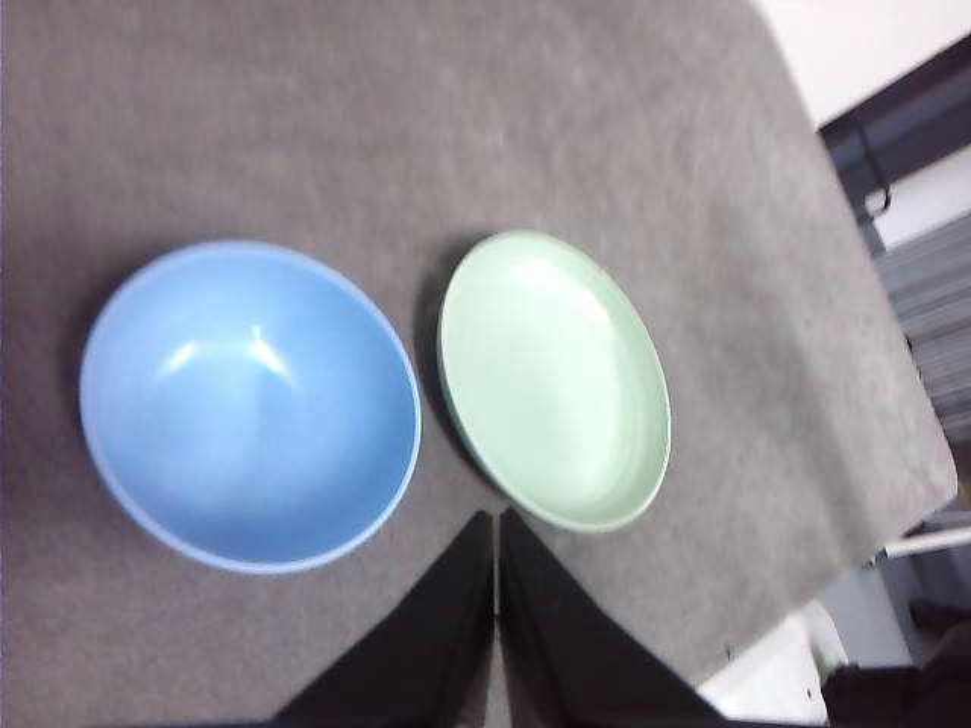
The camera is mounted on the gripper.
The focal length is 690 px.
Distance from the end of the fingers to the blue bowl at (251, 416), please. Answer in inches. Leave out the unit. 9.1
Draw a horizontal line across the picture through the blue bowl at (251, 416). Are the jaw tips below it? yes
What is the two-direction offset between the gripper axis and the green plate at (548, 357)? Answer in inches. right by 1.3 and down by 3.4
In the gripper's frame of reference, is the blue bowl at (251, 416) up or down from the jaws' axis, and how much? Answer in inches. down by 2.5
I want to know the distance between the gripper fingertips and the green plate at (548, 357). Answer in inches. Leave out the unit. 13.6
